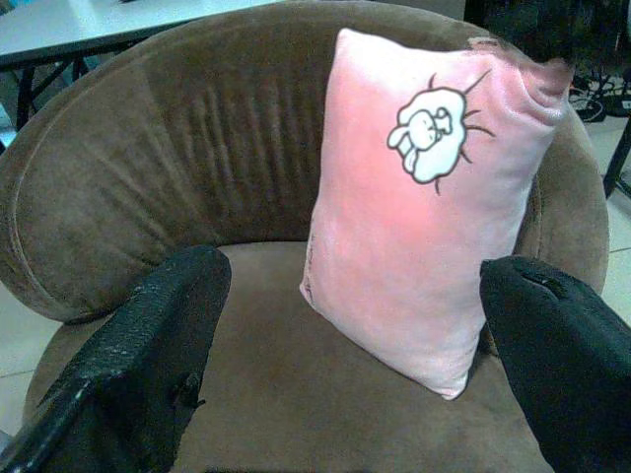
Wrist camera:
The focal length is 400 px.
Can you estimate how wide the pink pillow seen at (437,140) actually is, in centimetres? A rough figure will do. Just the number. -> 24
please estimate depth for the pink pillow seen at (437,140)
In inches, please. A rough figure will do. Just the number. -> 15
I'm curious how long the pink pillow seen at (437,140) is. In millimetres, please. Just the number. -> 359
